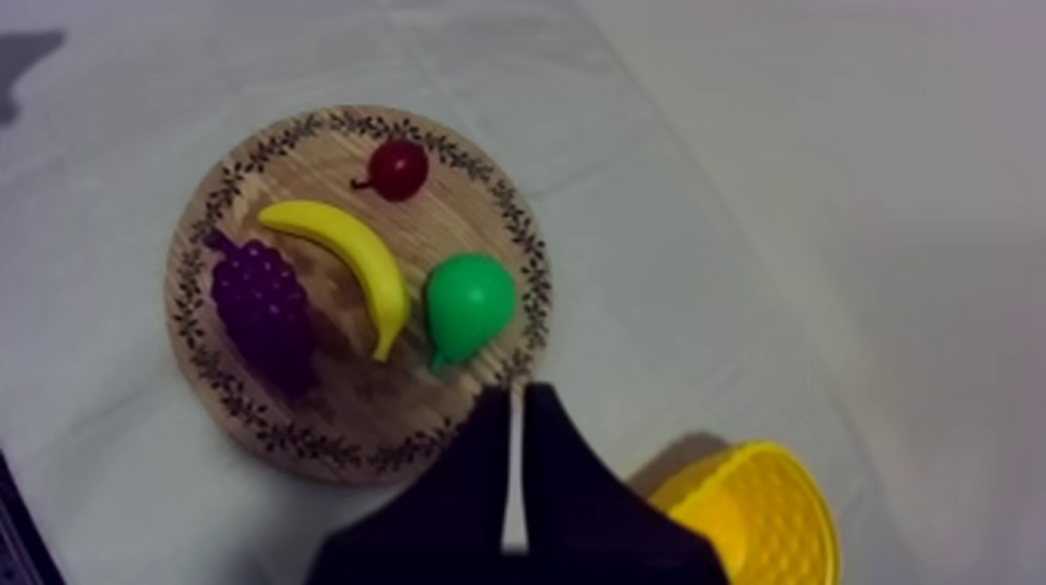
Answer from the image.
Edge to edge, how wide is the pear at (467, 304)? Around 6.5 centimeters.
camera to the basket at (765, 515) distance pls Around 49.0 centimeters.
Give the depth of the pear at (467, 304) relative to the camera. Around 42.2 centimeters.
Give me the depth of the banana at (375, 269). Around 42.8 centimeters.
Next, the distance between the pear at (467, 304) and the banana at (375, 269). Around 7.3 centimeters.
